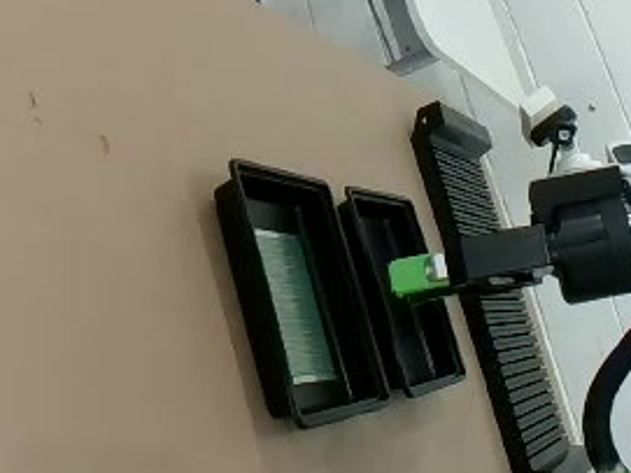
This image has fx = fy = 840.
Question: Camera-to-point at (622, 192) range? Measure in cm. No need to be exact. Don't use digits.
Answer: Fifty-three centimetres

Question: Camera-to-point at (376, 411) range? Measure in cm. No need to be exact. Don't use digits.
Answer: Sixty-eight centimetres

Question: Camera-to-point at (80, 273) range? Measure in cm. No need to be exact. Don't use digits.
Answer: Forty-six centimetres

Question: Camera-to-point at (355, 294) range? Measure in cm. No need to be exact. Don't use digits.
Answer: Sixty-six centimetres

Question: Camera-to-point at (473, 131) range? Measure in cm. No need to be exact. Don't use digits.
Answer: One hundred four centimetres

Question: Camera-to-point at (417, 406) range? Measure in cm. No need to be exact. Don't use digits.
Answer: Seventy-five centimetres

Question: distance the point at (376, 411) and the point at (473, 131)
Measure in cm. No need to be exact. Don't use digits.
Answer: Forty-eight centimetres

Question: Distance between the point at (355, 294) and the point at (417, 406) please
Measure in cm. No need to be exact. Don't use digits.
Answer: Fifteen centimetres

